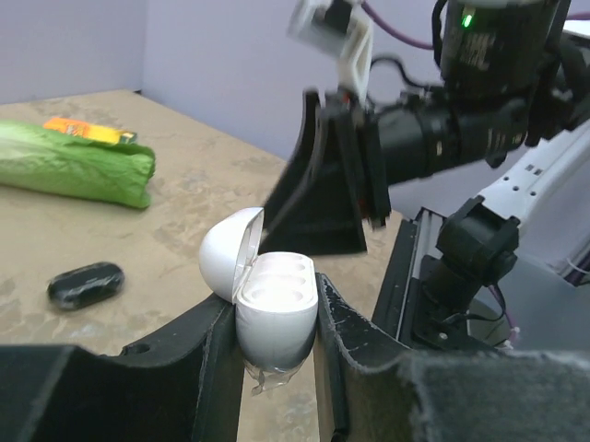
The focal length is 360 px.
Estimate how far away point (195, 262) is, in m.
0.435
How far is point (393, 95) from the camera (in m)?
0.691
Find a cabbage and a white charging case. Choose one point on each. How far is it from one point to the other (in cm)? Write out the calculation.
Cabbage: at (41, 160), depth ≈ 41.8 cm
White charging case: at (271, 287), depth ≈ 10.8 cm
Gap across the image ≈ 31.1 cm
Depth gap = 41.8 − 10.8 = 31.0 cm
Straight-line distance = √(gap across the image² + depth gap²) = √(31.1² + 31.0²) = 43.9 cm
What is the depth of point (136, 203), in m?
0.470
